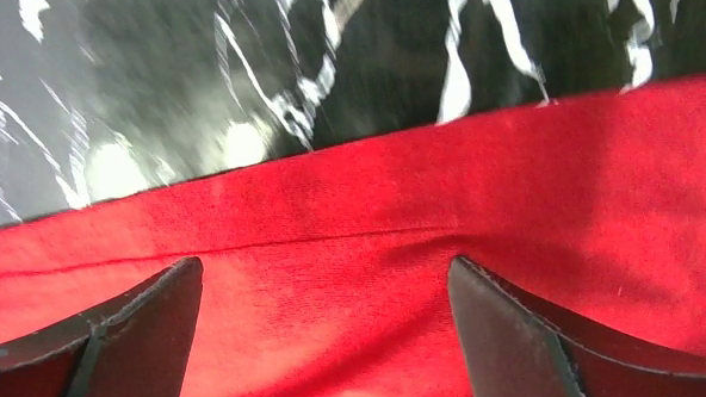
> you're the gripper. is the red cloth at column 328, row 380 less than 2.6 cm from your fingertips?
No.
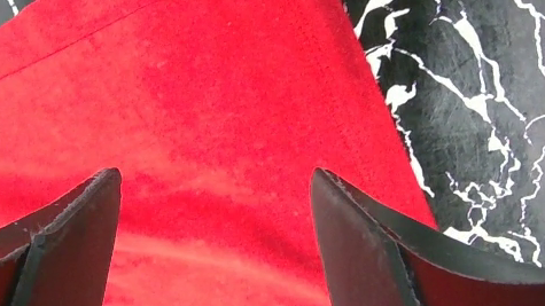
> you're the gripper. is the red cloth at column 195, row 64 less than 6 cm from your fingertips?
No.
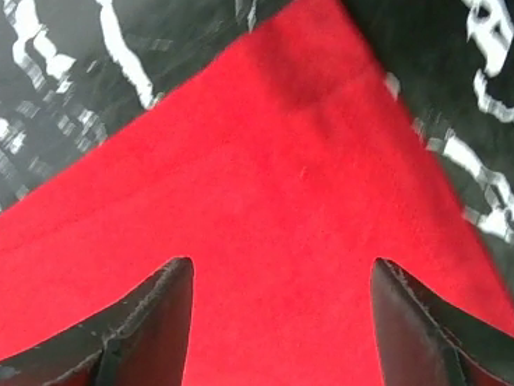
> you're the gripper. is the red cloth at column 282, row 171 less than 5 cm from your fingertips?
No.
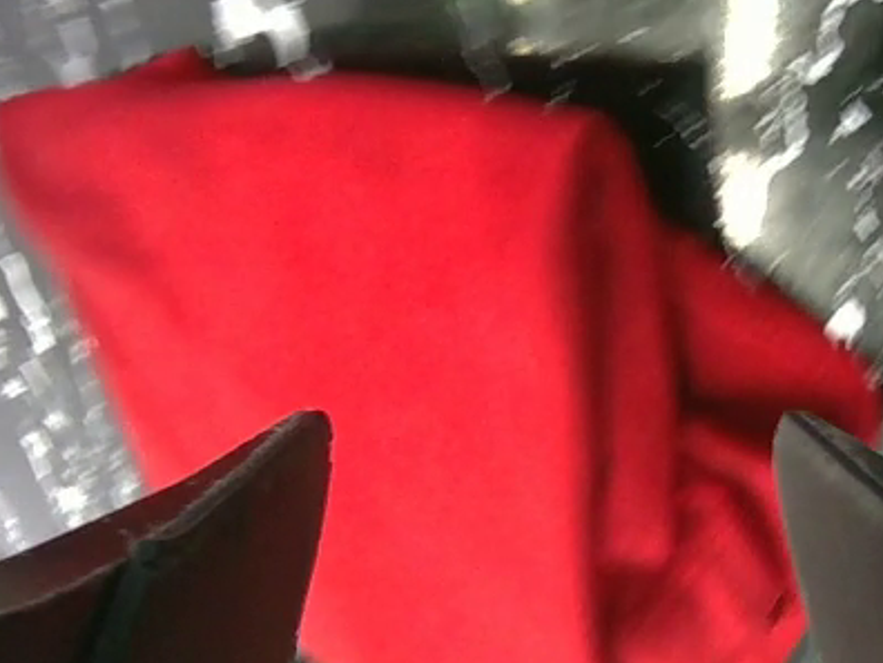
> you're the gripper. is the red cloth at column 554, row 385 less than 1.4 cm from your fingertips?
No.
